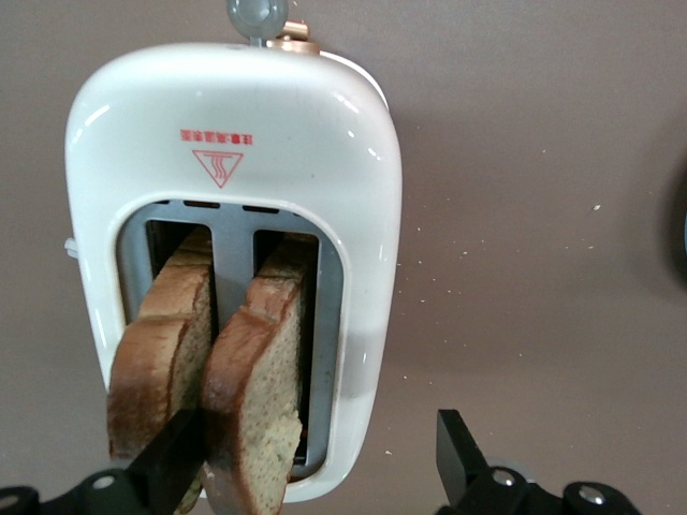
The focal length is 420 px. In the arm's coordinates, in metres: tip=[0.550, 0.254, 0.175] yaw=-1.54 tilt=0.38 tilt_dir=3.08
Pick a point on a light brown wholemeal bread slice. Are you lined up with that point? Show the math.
Light brown wholemeal bread slice: at (249, 397)
Spot straight below the gripper: (325, 380)
Error right in the picture ≈ -0.022 m
Error up in the picture ≈ 0.026 m, after correcting for the viewing angle (in raw pixels, the point is below the landing spot)
Picture right, in the arm's axes = (cos(yaw), sin(yaw)) = (cos(-1.54), sin(-1.54)) = (0.031, -1.000)
Picture up, in the arm's axes = (-sin(yaw), cos(yaw)) = (1.000, 0.031)
Move = error right × picture right + error up × picture up = -0.022 × (0.031, -1.000) + 0.026 × (1.000, 0.031) = (0.025, 0.023) m
New position = tip + move = (0.550, 0.254) + (0.025, 0.023) = (0.575, 0.277) m
Distance to move = √(0.025² + 0.023²) = 0.034 m
Lined up (within 0.02 m)? 0.034 ≥ 0.02, so no
